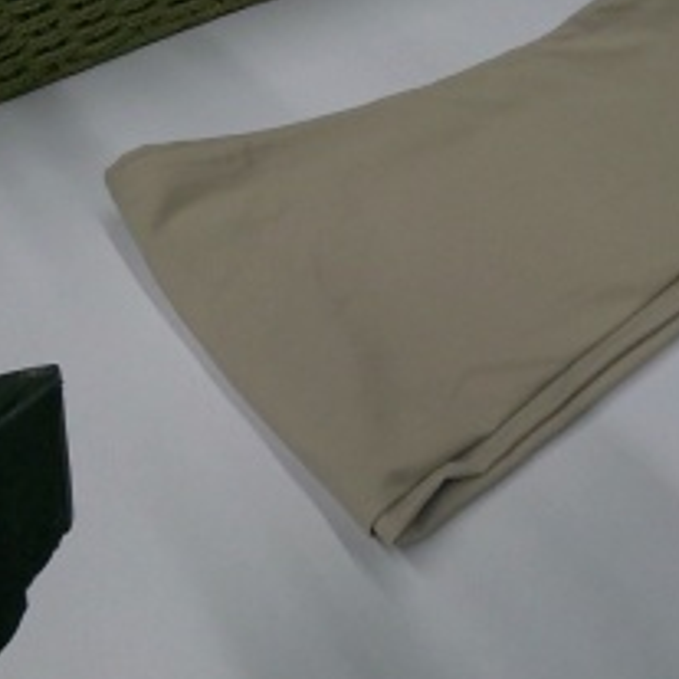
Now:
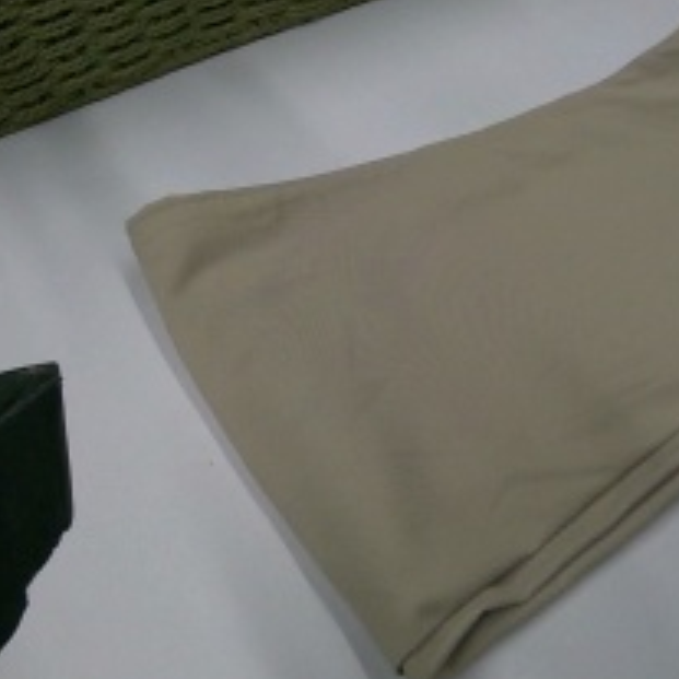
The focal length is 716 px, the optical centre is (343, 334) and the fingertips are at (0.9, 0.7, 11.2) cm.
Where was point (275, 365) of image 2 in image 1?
[249, 288]
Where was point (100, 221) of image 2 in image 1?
[78, 177]
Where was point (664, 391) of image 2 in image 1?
[605, 294]
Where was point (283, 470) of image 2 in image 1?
[259, 376]
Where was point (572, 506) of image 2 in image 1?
[524, 393]
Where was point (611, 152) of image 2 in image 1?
[552, 97]
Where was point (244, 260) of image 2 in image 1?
[217, 200]
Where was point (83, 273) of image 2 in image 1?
[64, 225]
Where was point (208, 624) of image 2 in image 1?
[195, 511]
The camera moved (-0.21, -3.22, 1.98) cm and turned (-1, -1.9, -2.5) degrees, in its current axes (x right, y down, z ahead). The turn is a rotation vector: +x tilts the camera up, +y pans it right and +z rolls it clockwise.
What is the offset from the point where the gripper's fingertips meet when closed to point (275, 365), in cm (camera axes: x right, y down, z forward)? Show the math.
In image 1: (249, 288)
Lens distortion: small
Corrected for the turn = (249, 288) rotated by (1, 1.9, 2.5) degrees = (275, 272)
Shift in y = 272 - 365 = -93 px
Pixels from centre = 272 - 334 = -62 px
Depth = (focal length * move down - pixels from centre * move ahead) / shift = (716 * (-3.22) - (-62) * 1.98) / (-93) = (-2305.52 - (-122.76)) / (-93) = -2182.76 / (-93) = 23.5 cm
Right of the camera = (x - centre x) * depth / focal length = (275 - 343) * 23.5 / 716 = -2.2 cm
Down from the camera = (y - centre y) * depth / focal length = (365 - 334) * 23.5 / 716 = 1.0 cm
Offset = (right, down, depth) - fingertips = (-2.2, 1.0, 23.5) - (0.9, 0.7, 11.2) = (-3.1, 0.3, 12.3) cm
Is that point where the fingertips would close? no
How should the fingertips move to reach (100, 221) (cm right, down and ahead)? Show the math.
In image 1: (78, 177)
Lens distortion: small
Corrected for the turn = (78, 177) rotated by (1, 1.9, 2.5) degrees = (111, 155)
Shift in y = 155 - 221 = -66 px
Pixels from centre = 155 - 334 = -179 px
Depth = (focal length * move down - pixels from centre * move ahead) / shift = (716 * (-3.22) - (-179) * 1.98) / (-66) = (-2305.52 - (-354.42)) / (-66) = -1951.1 / (-66) = 29.6 cm
Right of the camera = (x - centre x) * depth / focal length = (100 - 343) * 29.6 / 716 = -10.0 cm
Down from the camera = (y - centre y) * depth / focal length = (221 - 334) * 29.6 / 716 = -4.7 cm
Offset = (right, down, depth) - fingertips = (-10.0, -4.7, 29.6) - (0.9, 0.7, 11.2) = (-10.9, -5.4, 18.4) cm
Is that point where the fingertips would close? no
